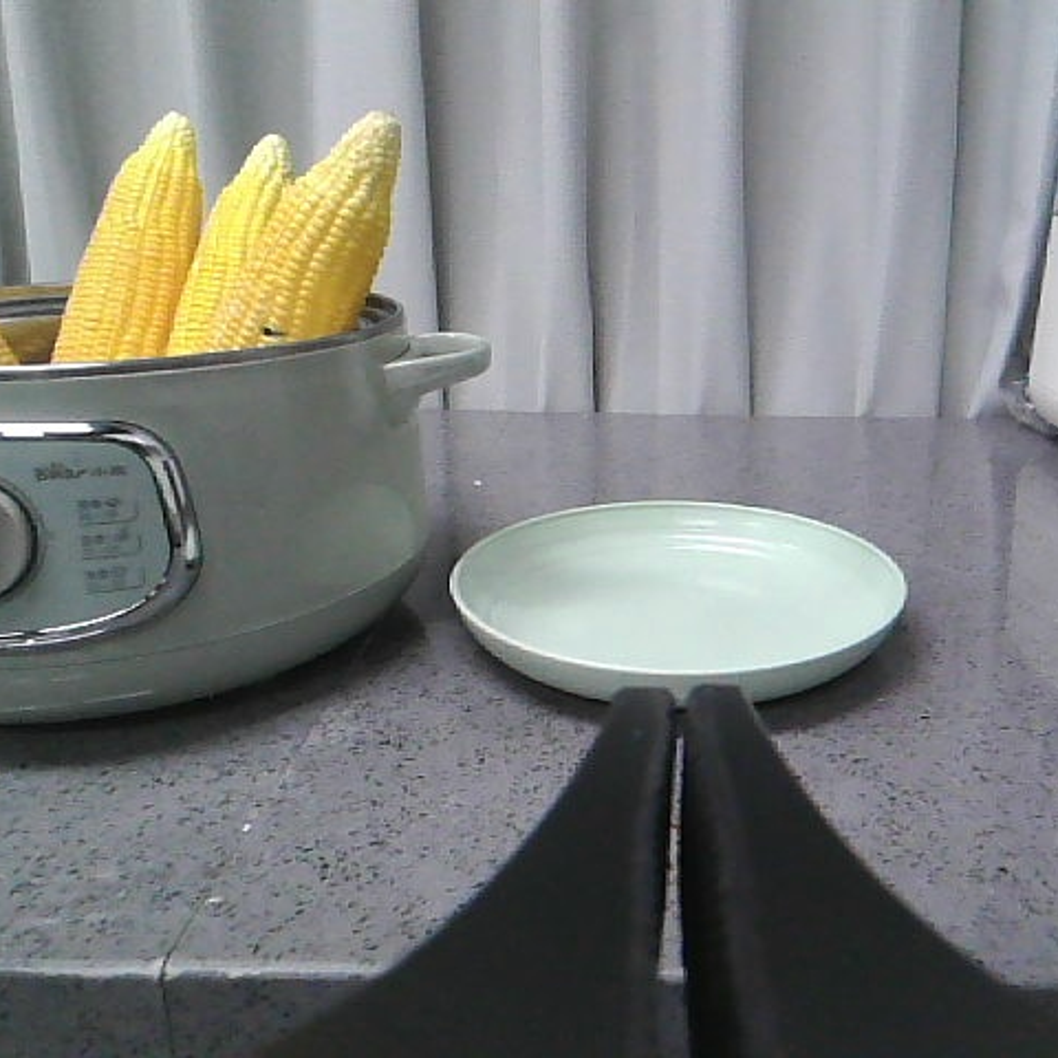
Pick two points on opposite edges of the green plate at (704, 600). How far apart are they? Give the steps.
Physical span ≈ 18.4 cm
Edges: (450, 597), (904, 604)
Apparent span = √((904 − 450)² + (604 − 597)²) = 454 px
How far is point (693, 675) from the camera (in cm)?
38.1
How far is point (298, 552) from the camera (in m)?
0.393
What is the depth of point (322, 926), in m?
0.298
